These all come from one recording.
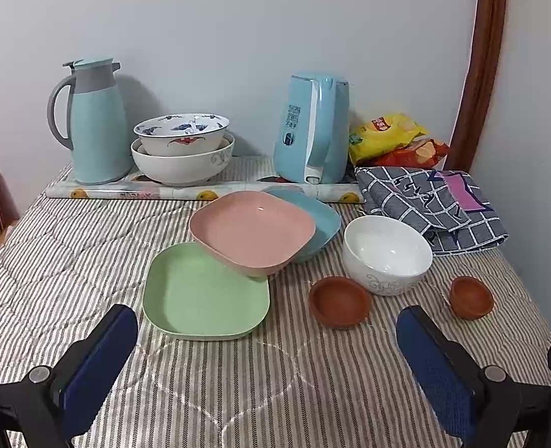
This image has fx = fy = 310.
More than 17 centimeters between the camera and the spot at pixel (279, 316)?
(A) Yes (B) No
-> A
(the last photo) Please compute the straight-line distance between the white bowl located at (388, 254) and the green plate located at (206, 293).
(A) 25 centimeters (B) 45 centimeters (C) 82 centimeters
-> A
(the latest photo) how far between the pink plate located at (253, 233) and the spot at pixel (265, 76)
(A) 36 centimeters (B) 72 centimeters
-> A
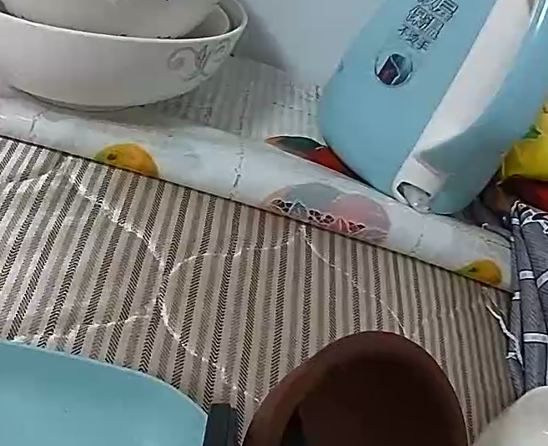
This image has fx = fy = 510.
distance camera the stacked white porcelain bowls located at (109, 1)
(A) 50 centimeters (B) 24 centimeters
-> B
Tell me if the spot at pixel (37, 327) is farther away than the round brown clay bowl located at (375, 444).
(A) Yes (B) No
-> A
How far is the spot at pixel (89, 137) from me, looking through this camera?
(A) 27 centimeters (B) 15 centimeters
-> A
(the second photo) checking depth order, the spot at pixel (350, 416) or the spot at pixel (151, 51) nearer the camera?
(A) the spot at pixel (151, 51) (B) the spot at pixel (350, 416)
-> B
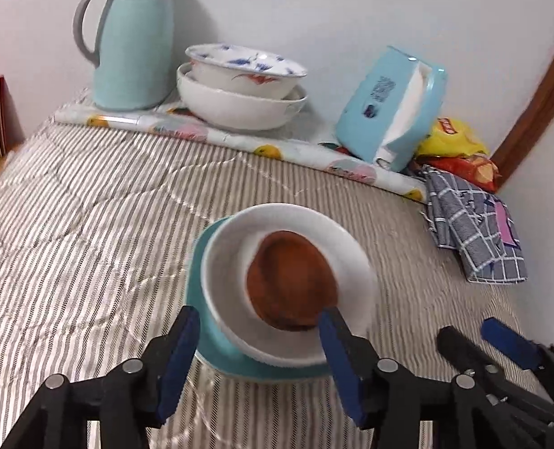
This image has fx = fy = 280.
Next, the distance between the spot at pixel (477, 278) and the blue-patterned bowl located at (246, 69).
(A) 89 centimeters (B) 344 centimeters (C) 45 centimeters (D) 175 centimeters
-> C
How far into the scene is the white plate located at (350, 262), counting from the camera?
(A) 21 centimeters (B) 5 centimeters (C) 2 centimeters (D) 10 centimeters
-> A
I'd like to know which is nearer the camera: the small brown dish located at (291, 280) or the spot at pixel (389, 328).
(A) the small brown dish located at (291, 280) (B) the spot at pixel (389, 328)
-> A
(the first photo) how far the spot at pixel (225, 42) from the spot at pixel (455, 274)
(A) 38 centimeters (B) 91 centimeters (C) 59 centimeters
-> C
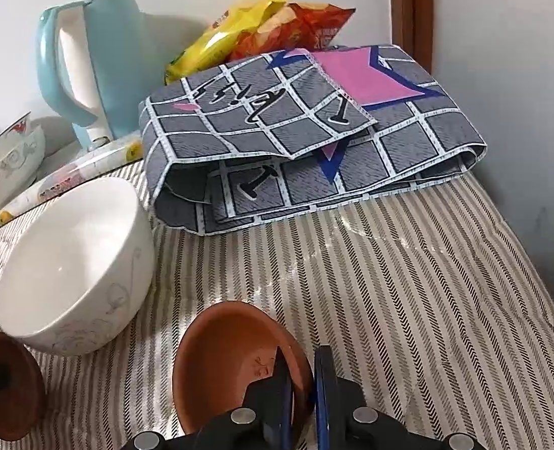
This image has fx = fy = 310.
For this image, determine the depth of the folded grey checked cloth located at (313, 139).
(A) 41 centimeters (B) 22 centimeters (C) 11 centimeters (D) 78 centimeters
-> B
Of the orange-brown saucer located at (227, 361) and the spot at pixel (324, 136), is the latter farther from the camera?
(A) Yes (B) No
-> A
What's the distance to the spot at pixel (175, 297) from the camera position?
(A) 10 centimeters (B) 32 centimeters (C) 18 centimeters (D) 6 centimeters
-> C
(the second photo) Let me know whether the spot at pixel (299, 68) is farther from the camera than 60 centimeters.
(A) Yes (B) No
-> B
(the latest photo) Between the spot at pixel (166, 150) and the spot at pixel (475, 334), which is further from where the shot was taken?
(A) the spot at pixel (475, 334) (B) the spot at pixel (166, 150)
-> B
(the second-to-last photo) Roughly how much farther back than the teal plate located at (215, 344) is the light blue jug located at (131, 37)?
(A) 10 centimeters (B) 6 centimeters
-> A
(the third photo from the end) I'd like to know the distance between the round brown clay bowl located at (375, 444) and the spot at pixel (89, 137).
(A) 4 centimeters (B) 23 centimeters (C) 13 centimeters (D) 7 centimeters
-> B
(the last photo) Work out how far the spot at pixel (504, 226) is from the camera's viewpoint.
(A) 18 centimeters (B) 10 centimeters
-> A
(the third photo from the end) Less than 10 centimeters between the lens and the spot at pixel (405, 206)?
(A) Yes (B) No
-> B
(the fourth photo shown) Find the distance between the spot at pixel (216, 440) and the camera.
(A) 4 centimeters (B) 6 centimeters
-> B
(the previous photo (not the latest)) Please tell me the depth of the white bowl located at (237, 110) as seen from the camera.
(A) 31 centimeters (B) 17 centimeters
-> A
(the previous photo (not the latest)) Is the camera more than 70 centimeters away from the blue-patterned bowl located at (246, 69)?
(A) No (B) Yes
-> A
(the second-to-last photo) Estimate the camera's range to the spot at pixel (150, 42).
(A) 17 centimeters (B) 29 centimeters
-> B
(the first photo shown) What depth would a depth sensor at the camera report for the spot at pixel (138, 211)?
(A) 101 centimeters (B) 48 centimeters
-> B
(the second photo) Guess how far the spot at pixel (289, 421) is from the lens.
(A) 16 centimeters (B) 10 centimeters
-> B
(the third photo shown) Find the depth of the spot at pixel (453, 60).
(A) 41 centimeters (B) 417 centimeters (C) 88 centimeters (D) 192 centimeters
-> A
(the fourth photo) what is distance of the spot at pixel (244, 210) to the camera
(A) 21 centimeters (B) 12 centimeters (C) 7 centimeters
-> A
